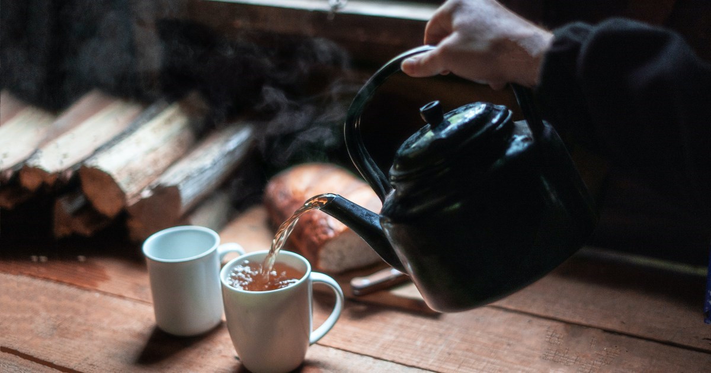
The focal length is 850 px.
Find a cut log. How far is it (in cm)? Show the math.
Location: (188, 180)
Edges: (128, 230), (251, 128)
Span in pixels = √((251 - 128)² + (230 - 128)²) = 160 px
Physical span ≈ 21.9 cm
Depth = focal length · physical span / span in pixels = 850 · 21.9 / 160 = 116.3 cm
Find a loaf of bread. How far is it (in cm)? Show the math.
Location: (316, 223)
Edges: (288, 169), (359, 267)
Span in pixels = √((359 - 288)² + (267 - 169)²) = 121 px
Physical span ≈ 16.2 cm
Depth = focal length · physical span / span in pixels = 850 · 16.2 / 121 = 113.8 cm
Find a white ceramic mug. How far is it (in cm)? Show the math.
Location: (185, 278)
Edges: (185, 226), (187, 335)
Span in pixels = √((187 - 185)² + (335 - 226)²) = 109 px
Physical span ≈ 12.3 cm
Depth = focal length · physical span / span in pixels = 850 · 12.3 / 109 = 95.9 cm
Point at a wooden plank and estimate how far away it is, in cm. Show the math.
Location: (77, 144)
Edges: (22, 184), (137, 103)
Span in pixels = √((137 - 22)² + (184 - 103)²) = 141 px
Physical span ≈ 19.7 cm
Depth = focal length · physical span / span in pixels = 850 · 19.7 / 141 = 118.8 cm
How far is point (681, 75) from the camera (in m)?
0.726
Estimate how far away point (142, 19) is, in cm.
132.9
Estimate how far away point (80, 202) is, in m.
1.163
